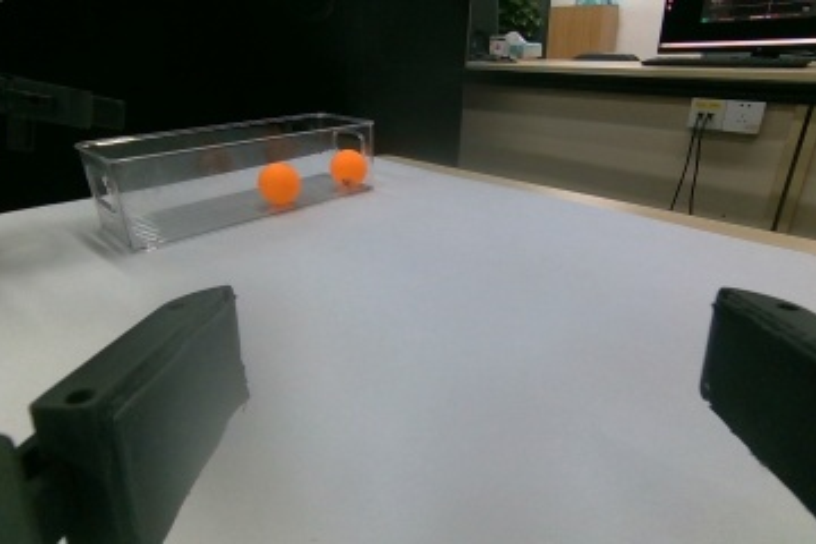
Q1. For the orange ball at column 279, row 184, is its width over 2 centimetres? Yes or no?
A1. yes

